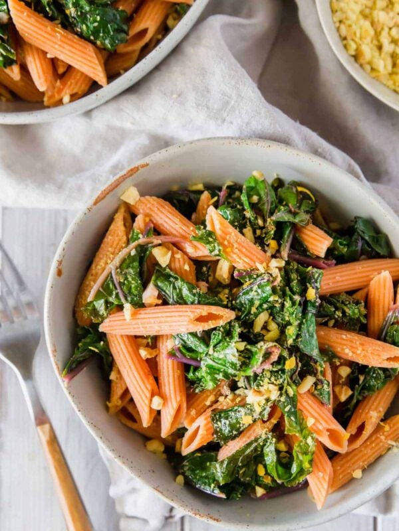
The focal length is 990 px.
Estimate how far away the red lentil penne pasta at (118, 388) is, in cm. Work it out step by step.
Opposite edges: (116, 364), (110, 413)
Physical size ~ 2.0 cm
Apparent size = sqrt((116 - 110)**2 + (413 - 364)**2) = 49 px
Depth = focal length * physical size / apparent size = 990 * 2.0 / 49 = 40.4 cm
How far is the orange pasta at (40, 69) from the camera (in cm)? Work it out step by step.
Opposite edges: (24, 41), (44, 92)
Physical size ~ 2.2 cm
Apparent size = sqrt((44 - 24)**2 + (92 - 41)**2) = 55 px
Depth = focal length * physical size / apparent size = 990 * 2.2 / 55 = 39.6 cm
